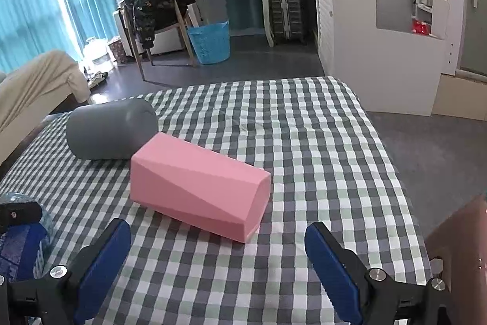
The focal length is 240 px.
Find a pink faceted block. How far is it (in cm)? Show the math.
Pixel: (195, 185)
Edge pixels: (184, 222), (210, 150)
Span in pixels = sqrt((210 - 184)**2 + (222 - 150)**2) = 77 px
Physical span ~ 5.5 cm
Distance = focal length * physical span / span in pixels = 240 * 5.5 / 77 = 17.1 cm
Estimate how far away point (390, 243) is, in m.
0.142
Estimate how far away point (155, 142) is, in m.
0.187
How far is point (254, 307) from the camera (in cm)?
13.6
